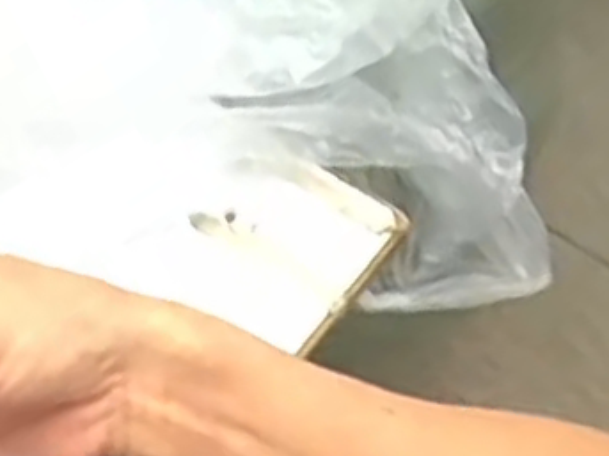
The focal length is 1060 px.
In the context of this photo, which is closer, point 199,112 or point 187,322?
point 187,322

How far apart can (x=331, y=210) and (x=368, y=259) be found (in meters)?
0.028

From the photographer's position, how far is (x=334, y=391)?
32.1cm

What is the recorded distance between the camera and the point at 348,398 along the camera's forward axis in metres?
0.322

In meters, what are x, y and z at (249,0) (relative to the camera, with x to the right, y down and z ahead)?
(-0.025, -0.093, 0.457)

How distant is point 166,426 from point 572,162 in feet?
4.051

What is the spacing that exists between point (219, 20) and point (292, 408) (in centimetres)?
20.2

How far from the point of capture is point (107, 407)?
30.2 centimetres

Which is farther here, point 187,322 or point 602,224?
point 602,224

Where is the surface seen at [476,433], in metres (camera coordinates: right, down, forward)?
(0.050, 0.063, 0.334)

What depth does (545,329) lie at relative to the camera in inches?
51.70

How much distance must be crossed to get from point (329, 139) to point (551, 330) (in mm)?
899

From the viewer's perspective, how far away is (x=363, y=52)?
0.457 metres

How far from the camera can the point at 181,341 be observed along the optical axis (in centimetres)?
30.6

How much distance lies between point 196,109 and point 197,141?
1.4 cm

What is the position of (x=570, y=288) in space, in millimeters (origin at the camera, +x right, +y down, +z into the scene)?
(300, 75, 1336)

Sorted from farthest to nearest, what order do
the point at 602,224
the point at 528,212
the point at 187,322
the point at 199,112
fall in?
the point at 602,224 → the point at 528,212 → the point at 199,112 → the point at 187,322

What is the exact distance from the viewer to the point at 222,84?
465mm

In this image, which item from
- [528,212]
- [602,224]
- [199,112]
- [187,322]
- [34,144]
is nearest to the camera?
[187,322]

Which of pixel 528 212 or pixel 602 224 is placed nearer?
pixel 528 212

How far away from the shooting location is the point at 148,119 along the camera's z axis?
1.522 ft

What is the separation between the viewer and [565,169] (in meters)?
1.483
